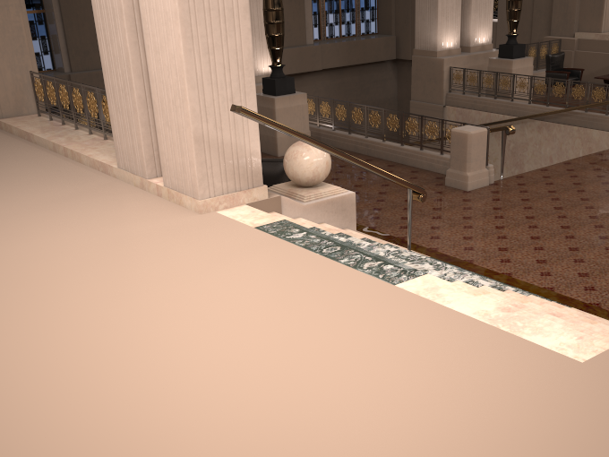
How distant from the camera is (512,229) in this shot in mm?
9532

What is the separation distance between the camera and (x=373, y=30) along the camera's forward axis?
25883 millimetres

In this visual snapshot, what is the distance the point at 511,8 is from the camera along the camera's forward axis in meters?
16.7

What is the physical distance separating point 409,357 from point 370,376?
32cm

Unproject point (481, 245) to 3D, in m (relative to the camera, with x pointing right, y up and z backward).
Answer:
(2.04, -0.19, -9.08)

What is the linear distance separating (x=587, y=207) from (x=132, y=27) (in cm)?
602

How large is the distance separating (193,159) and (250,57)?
1031 millimetres

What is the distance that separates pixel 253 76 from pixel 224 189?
104 cm

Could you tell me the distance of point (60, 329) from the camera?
16.7ft

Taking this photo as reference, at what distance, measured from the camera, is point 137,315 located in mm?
5241

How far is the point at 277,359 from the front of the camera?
14.9 feet

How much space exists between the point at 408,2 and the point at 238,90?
61.3 feet

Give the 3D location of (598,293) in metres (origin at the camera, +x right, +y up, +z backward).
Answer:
(2.88, -0.63, -7.60)

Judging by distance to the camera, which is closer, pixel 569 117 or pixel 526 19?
pixel 569 117

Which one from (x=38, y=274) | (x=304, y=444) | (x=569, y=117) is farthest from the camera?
(x=569, y=117)

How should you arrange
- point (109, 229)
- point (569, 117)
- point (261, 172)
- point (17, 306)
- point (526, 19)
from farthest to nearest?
point (526, 19), point (569, 117), point (261, 172), point (109, 229), point (17, 306)

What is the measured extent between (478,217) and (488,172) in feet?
5.04

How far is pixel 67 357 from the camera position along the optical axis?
4.70 m

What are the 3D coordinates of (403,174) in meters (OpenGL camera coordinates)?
(1.52, 0.81, -12.25)

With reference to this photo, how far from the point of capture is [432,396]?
4.04 m

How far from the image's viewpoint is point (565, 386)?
406 centimetres

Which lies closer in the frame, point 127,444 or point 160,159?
point 127,444

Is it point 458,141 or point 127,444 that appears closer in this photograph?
point 127,444
